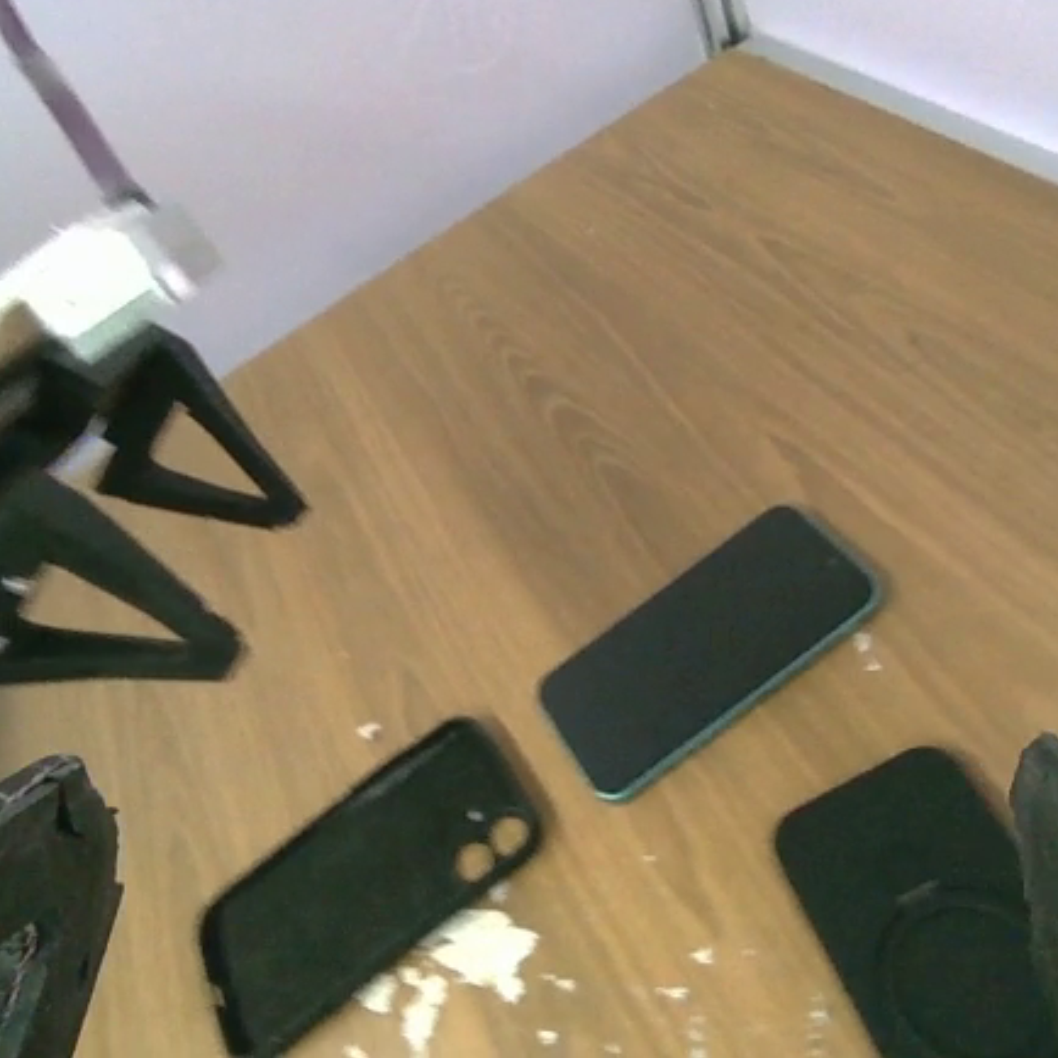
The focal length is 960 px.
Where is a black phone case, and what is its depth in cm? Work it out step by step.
Pixel: (364, 883)
Opposite edges: (217, 998), (510, 768)
Size in the image = √((510 − 217)² + (998 − 768)²) = 372 px
True size ≈ 15.0 cm
Distance from the camera = focal length × true size ÷ size in the image = 960 × 15.0 ÷ 372 = 38.7 cm
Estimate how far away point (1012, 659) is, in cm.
36.6
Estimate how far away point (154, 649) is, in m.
0.274
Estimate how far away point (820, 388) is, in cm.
48.5
